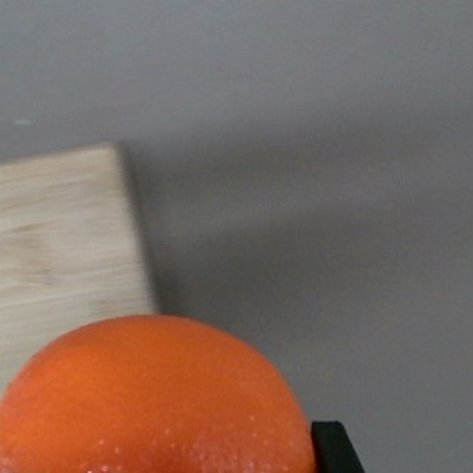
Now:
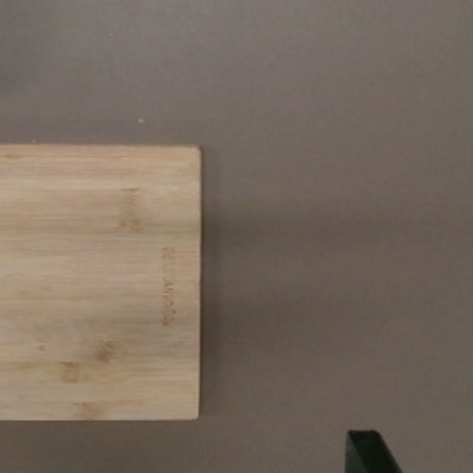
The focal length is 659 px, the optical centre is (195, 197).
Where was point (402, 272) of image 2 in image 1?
[455, 267]
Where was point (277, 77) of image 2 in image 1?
[211, 14]
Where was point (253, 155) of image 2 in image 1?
[199, 140]
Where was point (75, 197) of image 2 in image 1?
out of view
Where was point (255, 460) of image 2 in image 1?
out of view
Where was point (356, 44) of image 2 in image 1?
out of view
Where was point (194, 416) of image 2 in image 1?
out of view
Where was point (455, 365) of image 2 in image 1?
out of view
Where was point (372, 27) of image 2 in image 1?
out of view
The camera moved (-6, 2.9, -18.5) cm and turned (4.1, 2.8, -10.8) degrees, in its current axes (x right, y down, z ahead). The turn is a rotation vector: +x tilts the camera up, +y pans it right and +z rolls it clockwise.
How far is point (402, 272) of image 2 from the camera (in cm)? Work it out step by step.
Same point in image 1: (455, 267)
Lens distortion: small
Without the rotation = (455, 267) rotated by (-4.1, -2.8, 10.8) degrees = (400, 358)
Disparity in y = 358 - 272 = 86 px
Pixels from centre = 358 - 197 = 161 px
Depth = (focal length × move down - pixels from centre × move ahead) / disparity = (659 × 2.9 - 161 × (-18.5)) / 86 = (1911.1 - (-2978.5)) / 86 = 4889.6 / 86 = 56.9 cm
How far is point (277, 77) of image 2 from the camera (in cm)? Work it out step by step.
Same point in image 1: (211, 14)
Lens distortion: small
Without the rotation = (211, 14) rotated by (-4.1, -2.8, 10.8) degrees = (208, 67)
Disparity in x = 208 - 277 = -69 px
Pixels from centre = 208 - 195 = 13 px
Depth = (focal length × move right - pixels from centre × move ahead) / disparity = (659 × (-6) - 13 × (-18.5)) / (-69) = (-3954 - (-240.5)) / (-69) = -3713.5 / (-69) = 53.8 cm
